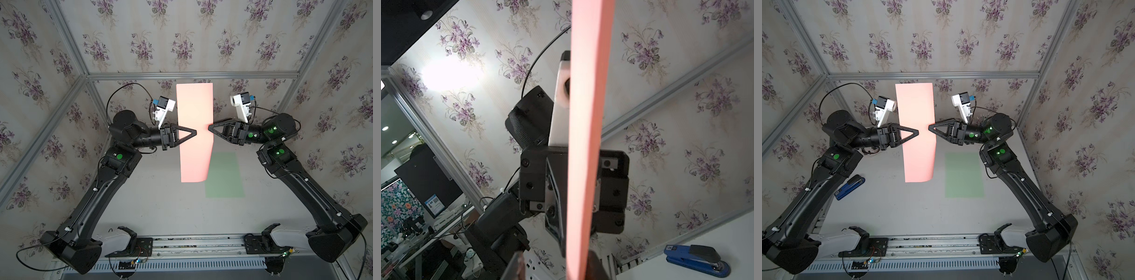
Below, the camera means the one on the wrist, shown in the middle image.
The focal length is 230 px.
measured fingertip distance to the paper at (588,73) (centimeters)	8
